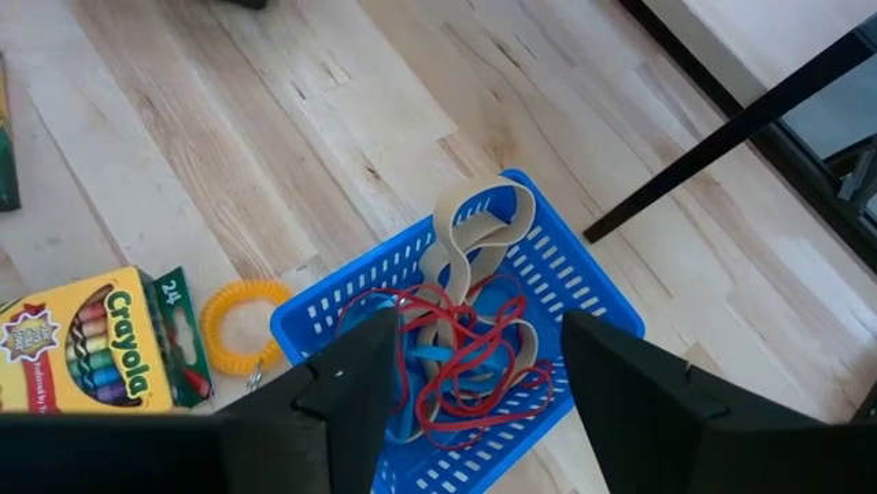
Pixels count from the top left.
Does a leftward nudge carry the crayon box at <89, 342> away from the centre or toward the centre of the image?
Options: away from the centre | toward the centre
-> away from the centre
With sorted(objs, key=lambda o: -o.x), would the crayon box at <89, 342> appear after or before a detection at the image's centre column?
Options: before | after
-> after
